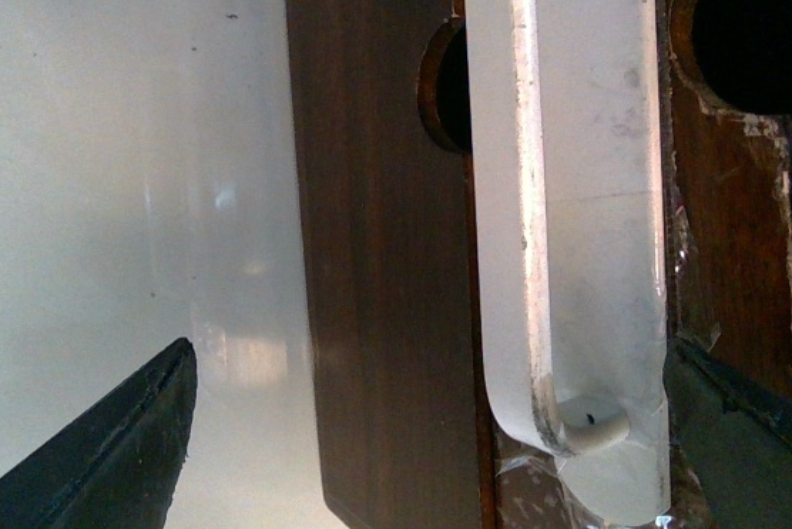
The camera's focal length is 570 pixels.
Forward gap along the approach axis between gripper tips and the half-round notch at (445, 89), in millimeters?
86 mm
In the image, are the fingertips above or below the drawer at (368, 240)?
Below
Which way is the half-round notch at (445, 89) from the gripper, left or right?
Right
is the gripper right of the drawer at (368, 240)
Yes
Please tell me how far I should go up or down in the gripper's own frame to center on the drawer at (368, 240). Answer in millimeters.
36 mm down
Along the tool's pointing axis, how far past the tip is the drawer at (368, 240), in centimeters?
10.0 cm
